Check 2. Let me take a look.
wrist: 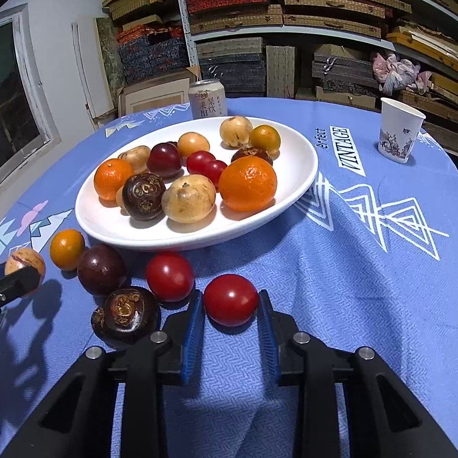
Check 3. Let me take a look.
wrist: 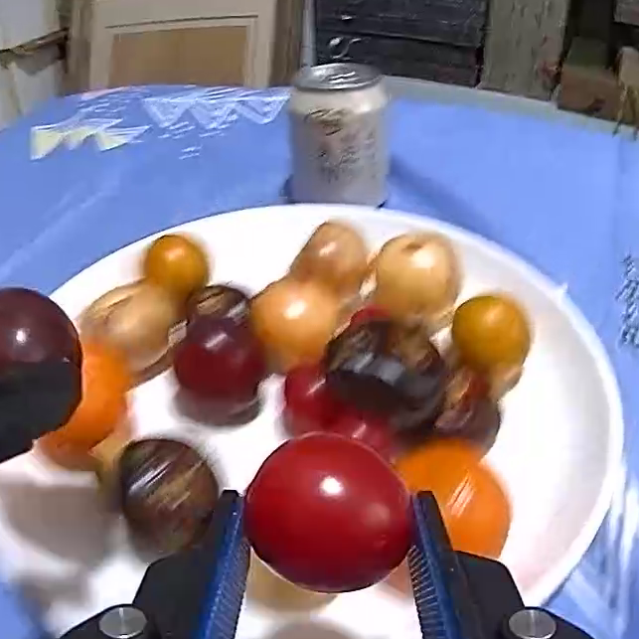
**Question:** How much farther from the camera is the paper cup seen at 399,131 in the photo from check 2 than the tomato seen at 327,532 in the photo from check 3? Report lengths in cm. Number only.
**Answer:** 9.8

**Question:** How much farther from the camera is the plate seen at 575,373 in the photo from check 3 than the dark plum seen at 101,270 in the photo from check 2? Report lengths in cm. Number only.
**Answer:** 11.3

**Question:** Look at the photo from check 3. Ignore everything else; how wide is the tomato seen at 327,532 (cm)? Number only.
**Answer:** 3.2

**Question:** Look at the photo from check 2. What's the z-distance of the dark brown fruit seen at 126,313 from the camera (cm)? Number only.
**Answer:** 11.8

